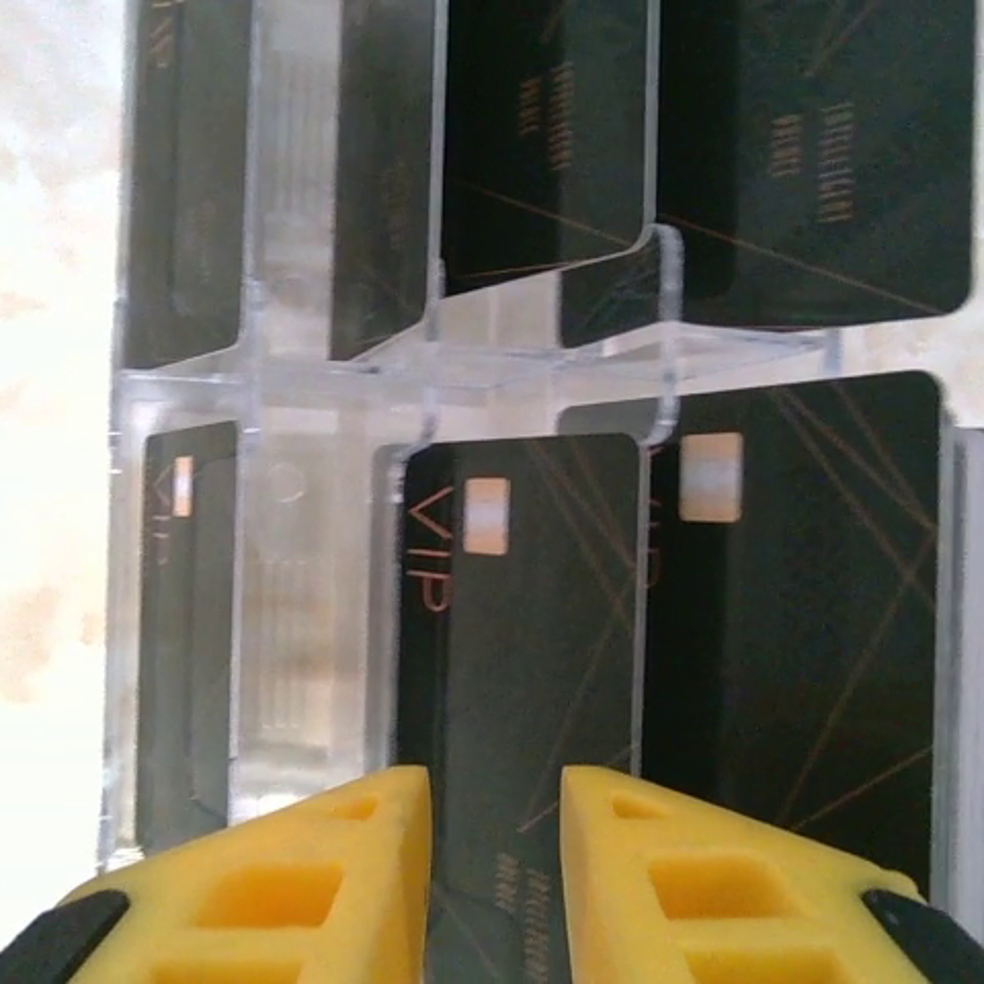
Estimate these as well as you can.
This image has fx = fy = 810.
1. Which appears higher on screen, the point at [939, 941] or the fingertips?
The fingertips
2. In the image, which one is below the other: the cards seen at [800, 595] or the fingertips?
The fingertips
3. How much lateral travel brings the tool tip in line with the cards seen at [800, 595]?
Right 3.2 centimetres
